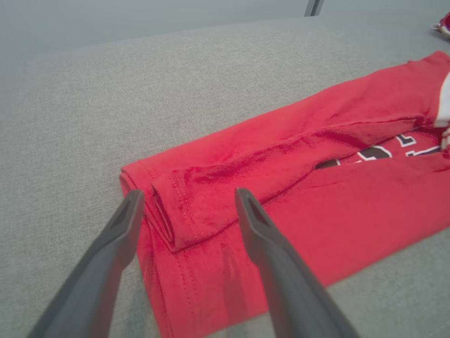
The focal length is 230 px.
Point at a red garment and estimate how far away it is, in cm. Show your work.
Pixel: (353, 210)
Opposite edges: (288, 106), (352, 273)
Apparent size = √((352 − 288)² + (273 − 106)²) = 179 px
Actual size ≈ 13.5 cm
Depth = focal length × actual size / apparent size = 230 × 13.5 / 179 = 17.3 cm
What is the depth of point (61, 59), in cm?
31.2
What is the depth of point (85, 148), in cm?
20.2
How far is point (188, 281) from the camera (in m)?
0.124
